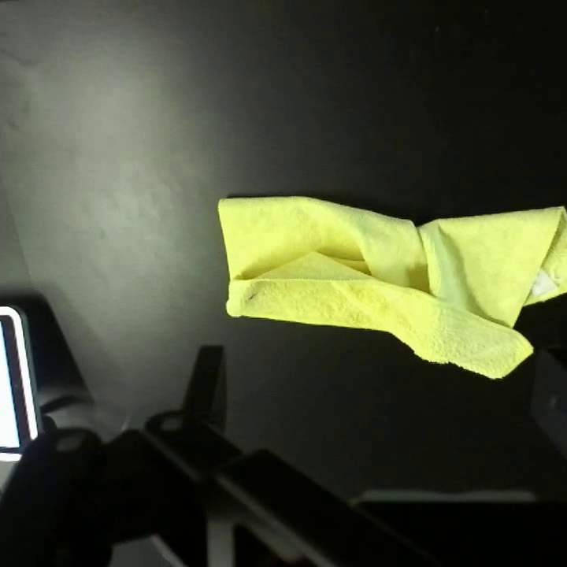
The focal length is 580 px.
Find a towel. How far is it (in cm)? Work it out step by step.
Position in the image: (388, 302)
Edge pixels: (229, 281), (565, 294)
Size in pixels = √((565 - 229)² + (294 - 281)²) = 336 px
Actual size ≈ 32.4 cm
Distance from the camera = focal length · actual size / size in pixels = 580 · 32.4 / 336 = 55.9 cm
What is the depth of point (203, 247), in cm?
62.6
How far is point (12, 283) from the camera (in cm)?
72.4
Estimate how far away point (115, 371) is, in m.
0.74
